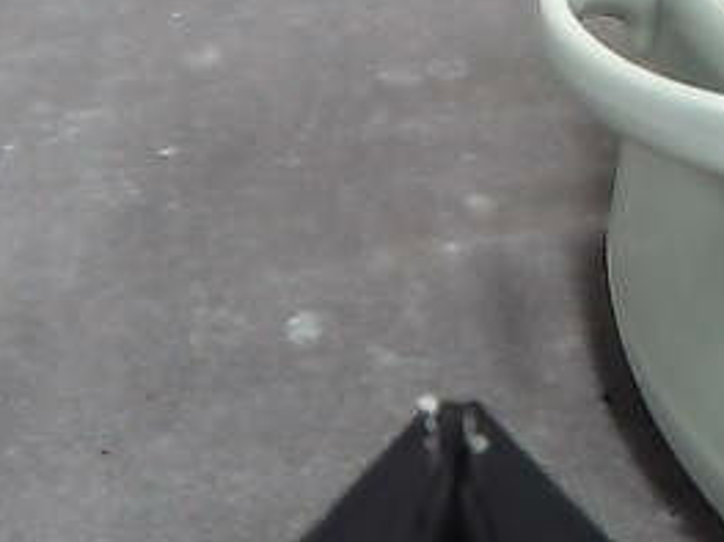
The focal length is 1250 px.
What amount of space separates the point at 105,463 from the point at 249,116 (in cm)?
15.5

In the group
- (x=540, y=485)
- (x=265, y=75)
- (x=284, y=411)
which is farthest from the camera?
(x=265, y=75)

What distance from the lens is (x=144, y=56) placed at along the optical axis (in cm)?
44.9

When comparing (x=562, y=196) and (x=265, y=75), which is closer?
(x=562, y=196)

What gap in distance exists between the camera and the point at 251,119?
1.358ft

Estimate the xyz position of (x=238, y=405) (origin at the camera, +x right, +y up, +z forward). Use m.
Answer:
(-0.030, -0.033, 0.309)

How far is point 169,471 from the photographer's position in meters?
0.292

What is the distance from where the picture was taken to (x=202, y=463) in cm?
29.4

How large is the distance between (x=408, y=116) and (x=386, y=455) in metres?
0.306

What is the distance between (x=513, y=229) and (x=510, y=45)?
4.54 inches

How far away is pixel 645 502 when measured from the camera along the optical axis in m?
0.282

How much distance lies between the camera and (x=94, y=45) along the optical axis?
45.5 centimetres

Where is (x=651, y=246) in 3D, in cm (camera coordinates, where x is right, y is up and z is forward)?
(6.0, 0.5, 25.5)

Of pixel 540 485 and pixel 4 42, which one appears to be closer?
pixel 540 485

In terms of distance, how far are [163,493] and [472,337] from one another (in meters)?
0.089

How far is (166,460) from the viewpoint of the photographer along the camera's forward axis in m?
0.294

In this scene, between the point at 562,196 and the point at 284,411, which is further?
the point at 562,196

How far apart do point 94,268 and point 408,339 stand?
0.091 meters

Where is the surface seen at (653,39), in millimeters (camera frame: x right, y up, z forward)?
(55, 44, 231)

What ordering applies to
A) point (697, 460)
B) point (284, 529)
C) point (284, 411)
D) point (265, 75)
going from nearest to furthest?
point (697, 460) < point (284, 529) < point (284, 411) < point (265, 75)

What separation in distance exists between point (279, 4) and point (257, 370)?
0.684ft

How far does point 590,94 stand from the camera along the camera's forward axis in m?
0.190

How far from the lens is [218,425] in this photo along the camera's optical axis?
0.304m
